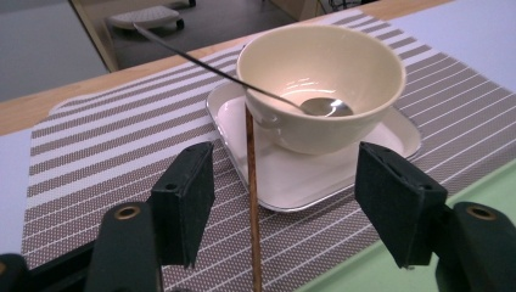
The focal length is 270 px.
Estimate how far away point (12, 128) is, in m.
0.28
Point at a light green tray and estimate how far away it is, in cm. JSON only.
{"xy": [368, 273], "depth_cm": 16.0}
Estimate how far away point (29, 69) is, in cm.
105.8
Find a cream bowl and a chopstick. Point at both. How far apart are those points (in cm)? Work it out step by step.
Cream bowl: pixel (308, 61), depth ≈ 24.1 cm
Chopstick: pixel (250, 132), depth ≈ 21.0 cm
Gap across the image ≈ 8.4 cm
Depth gap = 24.1 - 21.0 = 3.1 cm
Straight-line distance = √(gap across the image² + depth gap²) = √(8.4² + 3.1²) = 9.0 cm
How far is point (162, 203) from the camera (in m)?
0.07
